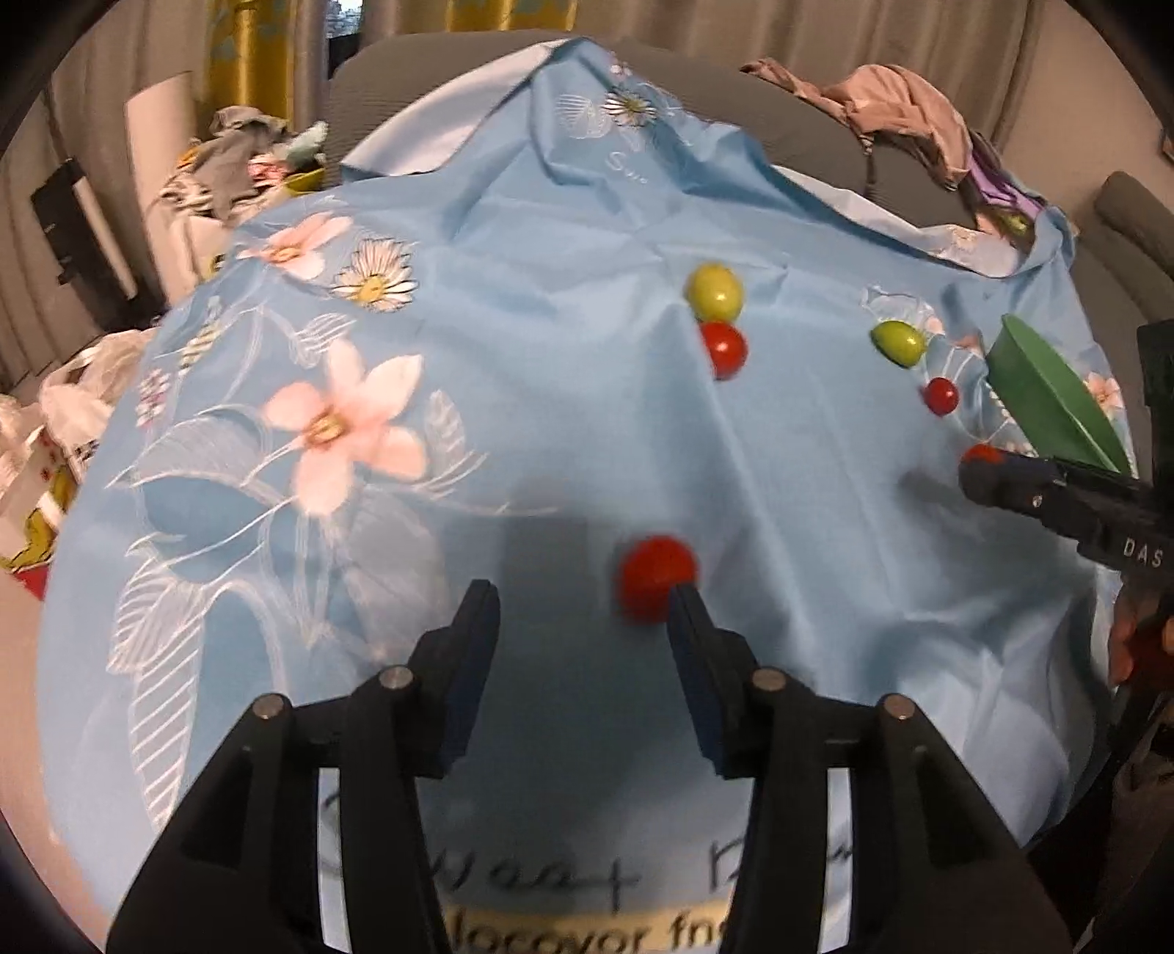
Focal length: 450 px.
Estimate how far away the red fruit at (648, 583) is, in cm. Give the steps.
Physical size ≈ 2.9 cm
Endpoints: (624, 613), (681, 543)
Size in the image = √((681 − 624)² + (613 − 543)²) = 90 px
Depth = focal length × physical size ÷ size in the image = 450 × 2.9 ÷ 90 = 14.5 cm
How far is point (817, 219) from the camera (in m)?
0.500
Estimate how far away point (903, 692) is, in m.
0.126
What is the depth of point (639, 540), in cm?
16.1
